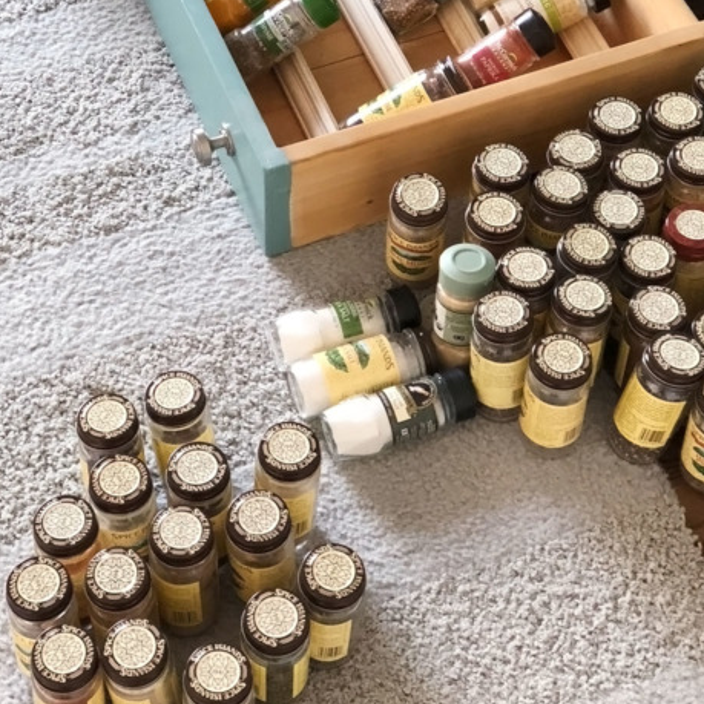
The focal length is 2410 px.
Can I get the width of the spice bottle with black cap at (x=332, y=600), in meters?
Roughly 0.04 meters.

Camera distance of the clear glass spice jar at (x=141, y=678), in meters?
The depth is 1.56 meters.

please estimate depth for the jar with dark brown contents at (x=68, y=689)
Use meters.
1.55 meters, roughly.

